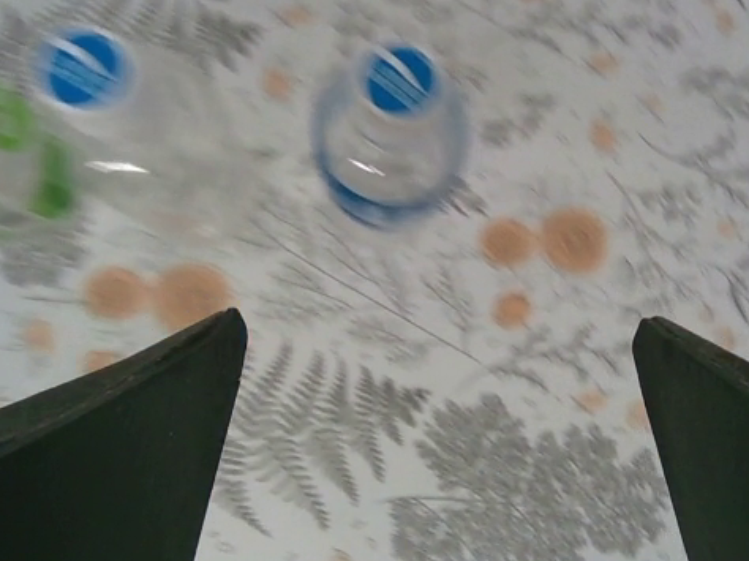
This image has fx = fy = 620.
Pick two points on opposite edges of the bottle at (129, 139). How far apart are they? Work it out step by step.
Physical size ≈ 8.6 cm
Endpoints: (79, 167), (218, 91)
Apparent size = sqrt((218 - 79)^2 + (167 - 91)^2) = 158 px
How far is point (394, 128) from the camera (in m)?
0.20
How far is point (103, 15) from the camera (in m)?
0.35
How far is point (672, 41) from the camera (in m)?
0.39
